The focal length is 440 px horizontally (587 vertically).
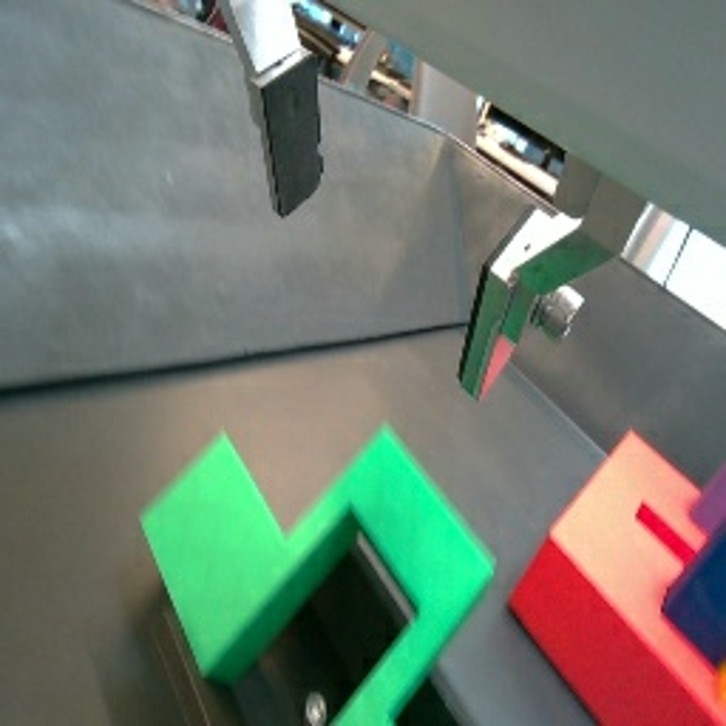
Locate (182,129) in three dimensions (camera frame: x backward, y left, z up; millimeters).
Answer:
(-334, 131, 133)

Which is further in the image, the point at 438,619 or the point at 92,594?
the point at 92,594

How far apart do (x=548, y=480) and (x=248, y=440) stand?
0.288 metres

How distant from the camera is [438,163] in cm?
60.1

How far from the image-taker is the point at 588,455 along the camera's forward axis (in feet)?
1.607

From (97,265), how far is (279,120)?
194mm

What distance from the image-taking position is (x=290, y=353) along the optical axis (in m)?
0.387

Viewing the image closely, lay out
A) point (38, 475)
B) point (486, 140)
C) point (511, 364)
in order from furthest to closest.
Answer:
1. point (486, 140)
2. point (511, 364)
3. point (38, 475)

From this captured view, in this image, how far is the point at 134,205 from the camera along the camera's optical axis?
0.300m

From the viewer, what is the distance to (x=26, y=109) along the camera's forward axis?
26.3cm

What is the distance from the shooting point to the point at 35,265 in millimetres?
254

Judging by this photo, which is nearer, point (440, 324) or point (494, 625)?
point (494, 625)

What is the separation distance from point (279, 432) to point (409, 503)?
15.7 cm

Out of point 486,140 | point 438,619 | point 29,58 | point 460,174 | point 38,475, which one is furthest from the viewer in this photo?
point 486,140

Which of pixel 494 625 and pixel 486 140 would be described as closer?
pixel 494 625

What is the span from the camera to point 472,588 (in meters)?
0.159

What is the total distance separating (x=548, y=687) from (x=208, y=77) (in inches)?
16.02

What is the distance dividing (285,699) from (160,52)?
1.107 feet

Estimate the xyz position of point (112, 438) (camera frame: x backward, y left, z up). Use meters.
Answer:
(-0.254, 0.140, -0.033)

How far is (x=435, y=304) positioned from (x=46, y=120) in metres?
0.406

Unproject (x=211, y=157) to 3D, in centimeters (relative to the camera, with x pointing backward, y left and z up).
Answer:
(-34.8, 11.4, 12.2)

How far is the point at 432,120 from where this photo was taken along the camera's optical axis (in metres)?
1.455

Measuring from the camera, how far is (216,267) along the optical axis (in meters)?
0.338
